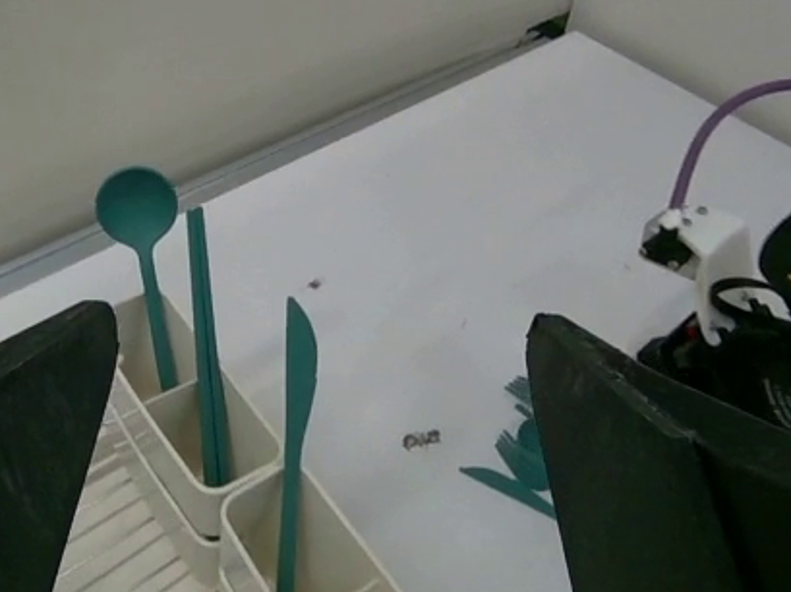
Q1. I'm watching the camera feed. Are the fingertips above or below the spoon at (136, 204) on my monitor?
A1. Below.

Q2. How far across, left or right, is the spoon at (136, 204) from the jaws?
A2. 10.5 centimetres to the left.

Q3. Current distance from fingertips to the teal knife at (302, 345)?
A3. 18.5 centimetres.

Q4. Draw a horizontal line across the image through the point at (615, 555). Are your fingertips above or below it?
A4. Above.

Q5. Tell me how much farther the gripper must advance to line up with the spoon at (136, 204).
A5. 18.2 centimetres.

